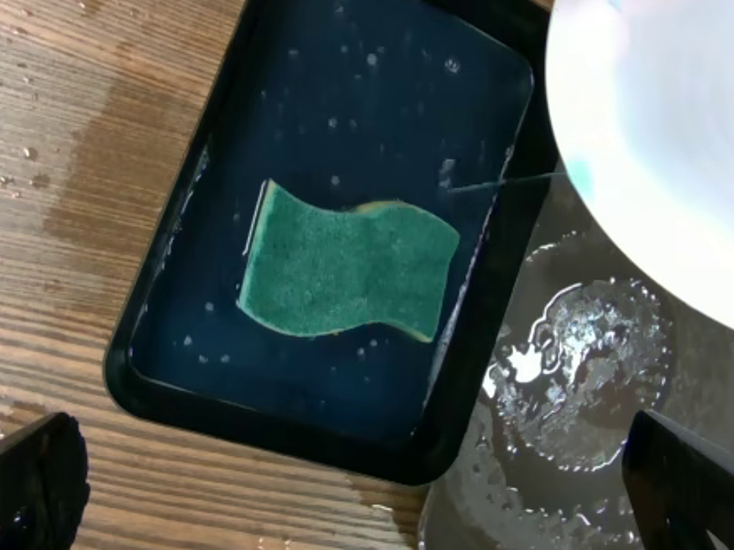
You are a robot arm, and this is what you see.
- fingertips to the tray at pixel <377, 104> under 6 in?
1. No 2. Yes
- 1
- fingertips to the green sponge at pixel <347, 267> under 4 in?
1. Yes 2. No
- 2
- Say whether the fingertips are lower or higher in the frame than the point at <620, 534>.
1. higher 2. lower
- 1
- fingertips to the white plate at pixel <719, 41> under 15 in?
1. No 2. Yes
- 2
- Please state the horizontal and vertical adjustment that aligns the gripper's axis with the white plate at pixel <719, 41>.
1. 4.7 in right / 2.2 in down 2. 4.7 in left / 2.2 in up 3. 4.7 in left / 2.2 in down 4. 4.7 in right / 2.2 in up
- 4
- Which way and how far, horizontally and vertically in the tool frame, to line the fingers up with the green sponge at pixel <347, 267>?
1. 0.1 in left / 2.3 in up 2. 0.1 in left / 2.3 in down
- 2
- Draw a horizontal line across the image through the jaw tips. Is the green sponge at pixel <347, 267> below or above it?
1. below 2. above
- 2
